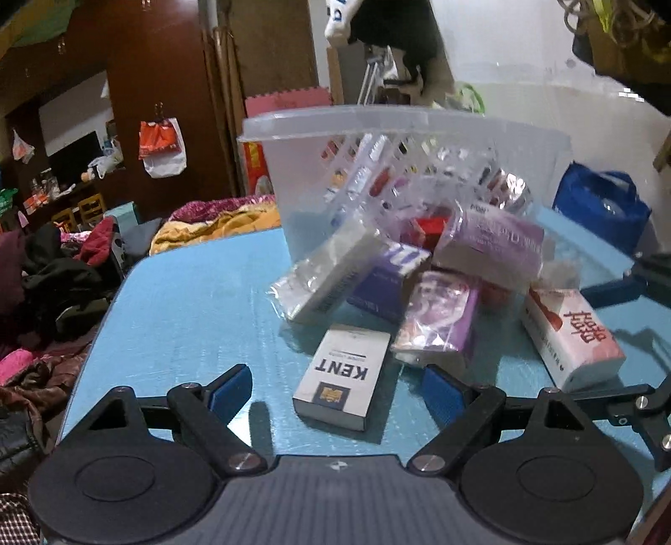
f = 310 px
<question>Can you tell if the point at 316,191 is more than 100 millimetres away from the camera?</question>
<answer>yes</answer>
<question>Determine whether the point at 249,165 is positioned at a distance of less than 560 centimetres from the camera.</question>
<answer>yes</answer>
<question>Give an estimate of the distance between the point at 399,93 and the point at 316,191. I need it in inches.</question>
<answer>59.9</answer>
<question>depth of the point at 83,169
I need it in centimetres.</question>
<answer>183.9</answer>
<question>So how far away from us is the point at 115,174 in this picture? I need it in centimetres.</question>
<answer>183.0</answer>
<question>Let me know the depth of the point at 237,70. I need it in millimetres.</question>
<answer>2003</answer>
